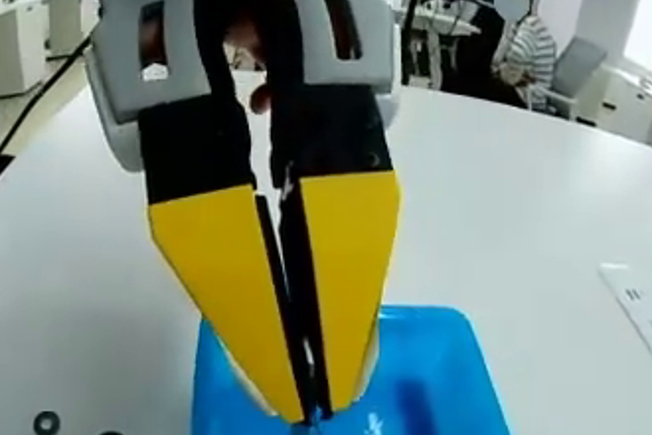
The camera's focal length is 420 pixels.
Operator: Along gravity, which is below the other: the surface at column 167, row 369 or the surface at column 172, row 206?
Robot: surface at column 167, row 369
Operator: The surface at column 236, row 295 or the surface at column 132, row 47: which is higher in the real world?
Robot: surface at column 132, row 47
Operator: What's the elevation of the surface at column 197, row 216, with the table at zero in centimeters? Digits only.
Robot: 14.1
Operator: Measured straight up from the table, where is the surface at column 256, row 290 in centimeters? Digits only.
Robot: 13.2
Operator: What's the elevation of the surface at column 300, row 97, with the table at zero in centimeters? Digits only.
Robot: 15.7
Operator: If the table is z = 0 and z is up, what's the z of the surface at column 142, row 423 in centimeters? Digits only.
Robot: 0.0
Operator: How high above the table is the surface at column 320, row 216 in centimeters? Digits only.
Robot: 14.1
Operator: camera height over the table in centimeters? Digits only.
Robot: 18.7
